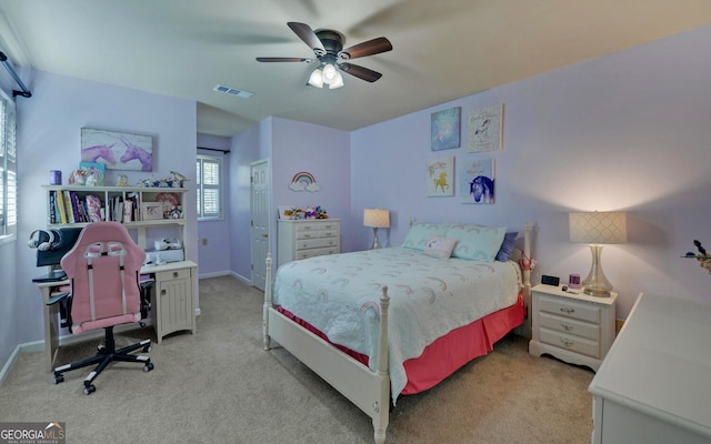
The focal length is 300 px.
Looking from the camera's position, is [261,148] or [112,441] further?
[261,148]

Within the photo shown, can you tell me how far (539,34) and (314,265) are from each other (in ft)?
8.48

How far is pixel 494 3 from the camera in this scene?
1928 mm

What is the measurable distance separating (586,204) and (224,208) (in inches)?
224

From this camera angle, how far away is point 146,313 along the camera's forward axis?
8.29 feet

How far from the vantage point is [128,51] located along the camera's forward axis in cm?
253

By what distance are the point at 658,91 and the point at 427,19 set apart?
2.01 m

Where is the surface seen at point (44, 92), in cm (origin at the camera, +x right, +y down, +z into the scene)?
(-302, -126, 289)

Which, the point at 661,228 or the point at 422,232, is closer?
the point at 661,228

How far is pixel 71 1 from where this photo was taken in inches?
74.9

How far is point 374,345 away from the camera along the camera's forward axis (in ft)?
5.69

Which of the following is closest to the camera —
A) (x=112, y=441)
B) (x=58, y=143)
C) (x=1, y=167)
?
(x=112, y=441)

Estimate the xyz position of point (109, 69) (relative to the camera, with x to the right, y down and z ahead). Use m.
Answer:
(-2.36, -1.47, 2.85)

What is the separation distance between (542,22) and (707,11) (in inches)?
42.0

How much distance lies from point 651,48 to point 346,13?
2.50 m

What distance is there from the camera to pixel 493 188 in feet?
11.3

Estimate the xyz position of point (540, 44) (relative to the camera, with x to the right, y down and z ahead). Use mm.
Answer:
(1519, -1456, 2439)

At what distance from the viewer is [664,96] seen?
238cm

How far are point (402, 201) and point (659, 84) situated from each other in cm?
283

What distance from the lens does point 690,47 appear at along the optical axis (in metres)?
2.27

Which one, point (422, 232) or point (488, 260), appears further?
point (422, 232)

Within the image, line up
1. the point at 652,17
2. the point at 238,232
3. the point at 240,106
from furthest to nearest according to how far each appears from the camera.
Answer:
the point at 238,232 → the point at 240,106 → the point at 652,17

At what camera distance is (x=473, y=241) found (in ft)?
10.4
